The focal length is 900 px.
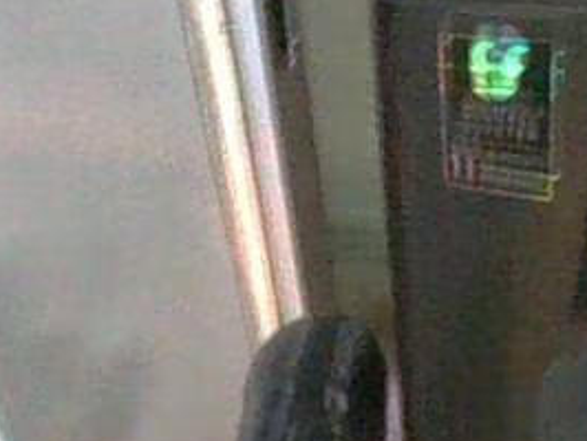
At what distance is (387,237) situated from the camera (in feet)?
1.20

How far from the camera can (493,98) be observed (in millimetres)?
312

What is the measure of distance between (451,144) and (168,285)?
11.7cm

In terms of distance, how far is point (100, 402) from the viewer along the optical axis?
1.038ft

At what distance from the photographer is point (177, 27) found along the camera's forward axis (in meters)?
0.33

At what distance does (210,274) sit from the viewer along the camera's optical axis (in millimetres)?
354

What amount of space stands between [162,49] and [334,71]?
70 millimetres

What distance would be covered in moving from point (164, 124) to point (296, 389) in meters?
0.26

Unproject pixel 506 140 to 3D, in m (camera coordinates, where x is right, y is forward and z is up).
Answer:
(0.076, 0.315, 0.029)

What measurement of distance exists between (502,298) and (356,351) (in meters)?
0.26

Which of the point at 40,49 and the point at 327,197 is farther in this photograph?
the point at 327,197

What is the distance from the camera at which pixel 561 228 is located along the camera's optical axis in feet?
1.04

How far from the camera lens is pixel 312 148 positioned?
0.37 m

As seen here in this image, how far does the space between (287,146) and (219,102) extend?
0.117ft

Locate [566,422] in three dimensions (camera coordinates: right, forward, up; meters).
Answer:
(0.029, 0.089, -0.021)

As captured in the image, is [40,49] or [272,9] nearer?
[40,49]

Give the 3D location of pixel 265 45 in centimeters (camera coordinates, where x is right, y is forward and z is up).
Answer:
(-1.0, 34.9, 6.6)

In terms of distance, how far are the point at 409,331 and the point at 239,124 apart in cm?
11.0

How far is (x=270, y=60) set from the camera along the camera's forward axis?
0.35 m

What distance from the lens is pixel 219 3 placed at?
335mm
